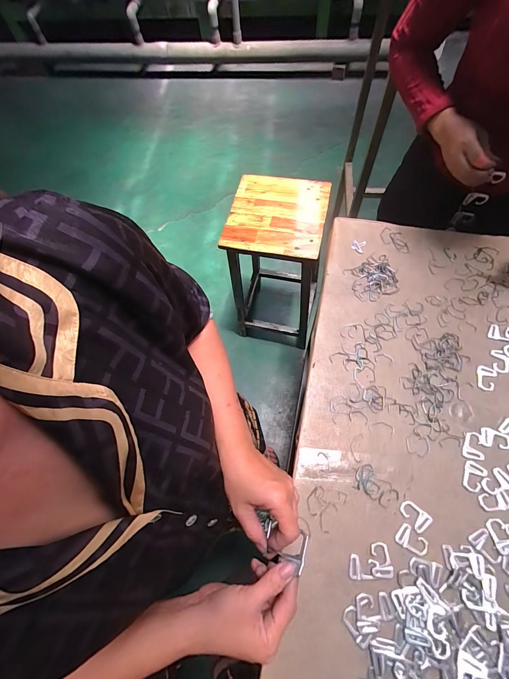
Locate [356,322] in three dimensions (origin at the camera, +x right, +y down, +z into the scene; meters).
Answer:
(0.194, -0.032, 0.587)

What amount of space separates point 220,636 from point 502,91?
2.762 ft

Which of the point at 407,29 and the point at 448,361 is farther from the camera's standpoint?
the point at 407,29

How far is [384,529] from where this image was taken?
44.8 cm

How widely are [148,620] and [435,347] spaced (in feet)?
1.843

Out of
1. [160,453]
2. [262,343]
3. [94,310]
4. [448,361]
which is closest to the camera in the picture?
[94,310]

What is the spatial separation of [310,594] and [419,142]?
2.925 ft

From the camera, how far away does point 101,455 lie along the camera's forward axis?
0.700 ft

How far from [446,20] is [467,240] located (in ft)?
1.314

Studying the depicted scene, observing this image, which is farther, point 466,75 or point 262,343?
point 262,343

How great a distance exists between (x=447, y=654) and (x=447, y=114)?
0.848 m

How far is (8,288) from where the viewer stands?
0.596 feet

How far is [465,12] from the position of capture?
1.823 feet

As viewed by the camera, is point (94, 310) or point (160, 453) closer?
point (94, 310)

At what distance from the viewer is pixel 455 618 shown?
1.319 feet

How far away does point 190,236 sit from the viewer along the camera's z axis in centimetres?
178.3

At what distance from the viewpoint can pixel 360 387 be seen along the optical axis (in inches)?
21.12

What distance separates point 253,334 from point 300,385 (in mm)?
336

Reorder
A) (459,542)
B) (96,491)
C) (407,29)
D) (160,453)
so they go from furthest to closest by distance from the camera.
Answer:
(407,29), (459,542), (160,453), (96,491)

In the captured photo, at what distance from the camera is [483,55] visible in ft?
1.752

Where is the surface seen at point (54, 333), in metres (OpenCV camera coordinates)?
(-0.129, -0.004, 0.198)

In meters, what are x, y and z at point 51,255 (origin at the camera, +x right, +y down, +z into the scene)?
(-0.127, -0.053, 0.194)

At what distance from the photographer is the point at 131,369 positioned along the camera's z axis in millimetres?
250
